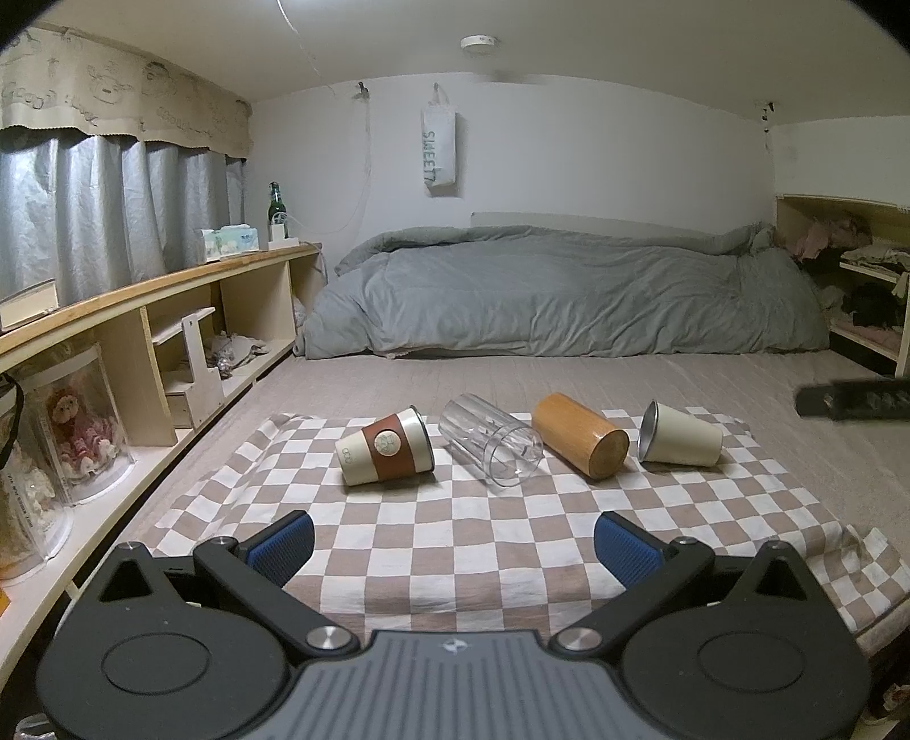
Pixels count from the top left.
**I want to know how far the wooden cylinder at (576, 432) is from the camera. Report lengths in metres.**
Around 0.491 m

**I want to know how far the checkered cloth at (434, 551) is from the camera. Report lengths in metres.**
Around 0.393 m

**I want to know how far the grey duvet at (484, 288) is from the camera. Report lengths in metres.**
Around 1.197 m

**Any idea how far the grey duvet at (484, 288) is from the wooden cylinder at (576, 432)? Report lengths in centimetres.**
Around 80.7 cm

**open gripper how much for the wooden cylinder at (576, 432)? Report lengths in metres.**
Around 0.067 m

